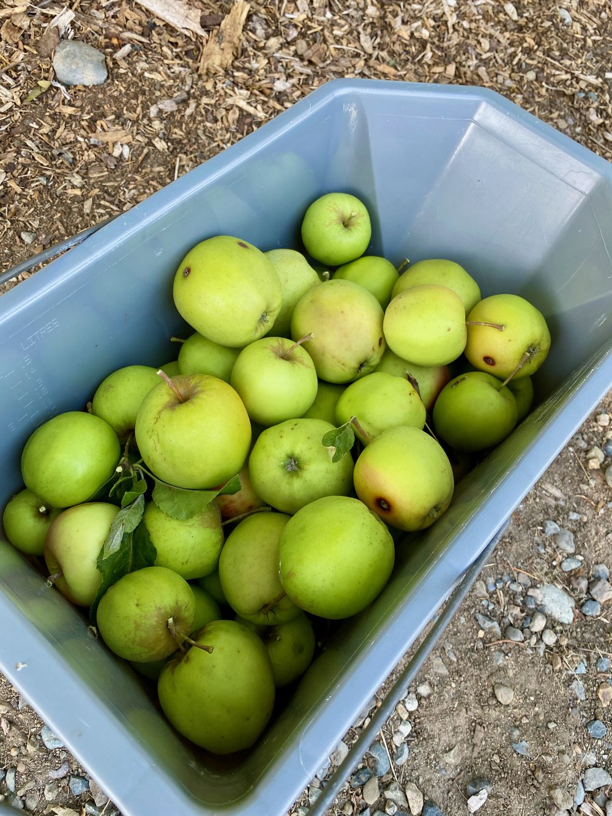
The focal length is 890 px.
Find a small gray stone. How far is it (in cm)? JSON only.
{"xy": [79, 63], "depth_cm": 83.5}
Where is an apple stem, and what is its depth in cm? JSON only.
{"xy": [245, 515], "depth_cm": 53.8}
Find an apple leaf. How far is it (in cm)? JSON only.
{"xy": [124, 549], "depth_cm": 48.0}
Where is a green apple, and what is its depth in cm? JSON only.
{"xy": [220, 688], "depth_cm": 44.9}
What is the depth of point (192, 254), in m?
0.534
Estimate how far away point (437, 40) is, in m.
0.923
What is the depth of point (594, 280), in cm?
56.2
